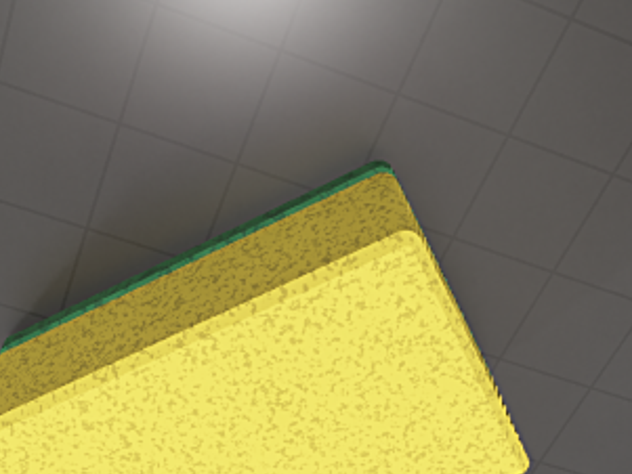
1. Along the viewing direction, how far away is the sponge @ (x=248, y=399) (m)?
0.161 m
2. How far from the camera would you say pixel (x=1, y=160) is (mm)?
174 mm
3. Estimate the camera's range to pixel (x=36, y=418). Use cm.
16.0 cm
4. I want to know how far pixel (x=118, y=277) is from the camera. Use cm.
18.8 cm
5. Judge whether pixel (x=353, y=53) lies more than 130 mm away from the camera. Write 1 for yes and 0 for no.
1
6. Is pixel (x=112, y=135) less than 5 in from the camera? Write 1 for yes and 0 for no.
0
